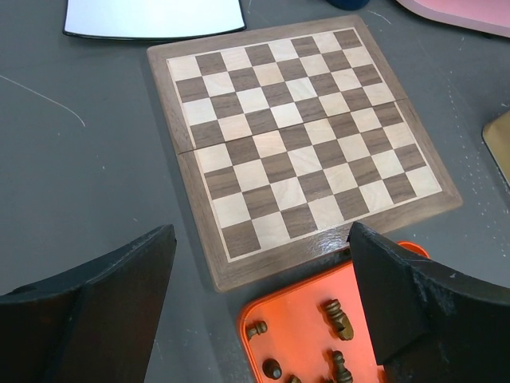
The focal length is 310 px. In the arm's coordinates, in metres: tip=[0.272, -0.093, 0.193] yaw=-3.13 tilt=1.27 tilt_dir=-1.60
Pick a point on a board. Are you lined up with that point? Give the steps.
Board: pixel (301, 141)
Spot straight below the gripper: (241, 275)
Error right in the image: about 0.062 m
Error up in the image: about 0.143 m
Image right, in the arm's axes = (cos(yaw), sin(yaw)) = (cos(-3.13), sin(-3.13)) = (-1.000, -0.012)
Image up, in the arm's axes = (-sin(yaw), cos(yaw)) = (0.012, -1.000)
Move = error right * image right + error up * image up = 0.062 * (-1.000, -0.012) + 0.143 * (0.012, -1.000) = (-0.060, -0.144) m
Target = tip + move = (0.272, -0.093) + (-0.060, -0.144) = (0.212, -0.237) m
Length of the move = sqrt((-0.060)^2 + (-0.144)^2) = 0.156 m
Lined up (within 0.02 m)? 0.156 >= 0.02, so no
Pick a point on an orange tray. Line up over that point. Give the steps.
Orange tray: pixel (300, 338)
Spot straight below the gripper: (241, 275)
Error right in the image: about 0.059 m
Error up in the image: about -0.055 m
Image right, in the arm's axes = (cos(yaw), sin(yaw)) = (cos(-3.13), sin(-3.13)) = (-1.000, -0.012)
Image up, in the arm's axes = (-sin(yaw), cos(yaw)) = (0.012, -1.000)
Move = error right * image right + error up * image up = 0.059 * (-1.000, -0.012) + (-0.055) * (0.012, -1.000) = (-0.060, 0.054) m
Target = tip + move = (0.272, -0.093) + (-0.060, 0.054) = (0.212, -0.039) m
Length of the move = sqrt((-0.060)^2 + 0.054^2) = 0.081 m
Lined up before moving (within 0.02 m)? 0.081 >= 0.02, so no
